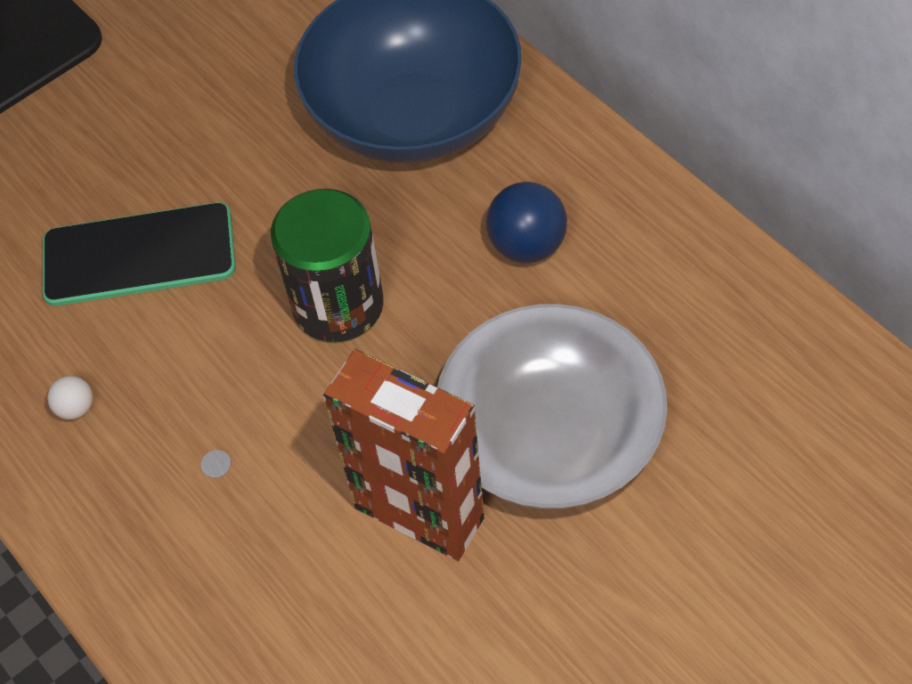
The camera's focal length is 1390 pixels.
depth at the bowl @ column 558, row 403	105.4 centimetres
the phone @ column 137, row 254 depth (from camera)	114.1 centimetres
the coin @ column 215, row 464 camera depth	104.5 centimetres
estimated depth of the ball @ column 526, row 222	107.4 centimetres
est. distance the phone @ column 137, row 254 to the spot at pixel column 576, row 466	40.5 centimetres
